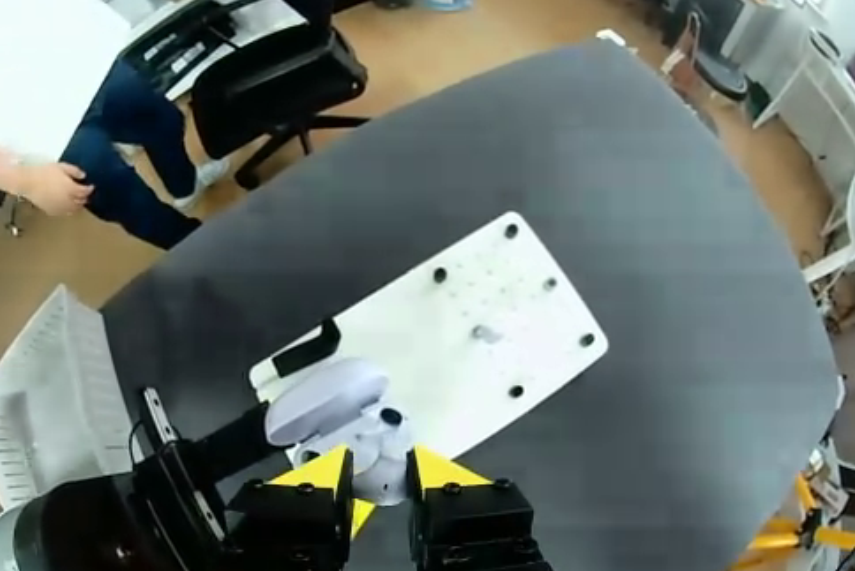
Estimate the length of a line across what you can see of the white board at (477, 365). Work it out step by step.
Real size ≈ 16.0 cm
Endpoints: (415, 267), (512, 421)
Size in the image = √((512 - 415)² + (421 - 267)²) = 182 px
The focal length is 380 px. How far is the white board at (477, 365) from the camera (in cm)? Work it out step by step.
Depth = focal length × real size / size in the image = 380 × 16.0 / 182 = 33.4 cm
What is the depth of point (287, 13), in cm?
129.7
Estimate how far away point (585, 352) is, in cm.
30.1
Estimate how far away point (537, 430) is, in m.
0.297
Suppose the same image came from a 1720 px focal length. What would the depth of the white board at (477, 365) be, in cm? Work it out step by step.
Depth = focal length × real size / size in the image = 1720 × 16.0 / 182 = 151.2 cm
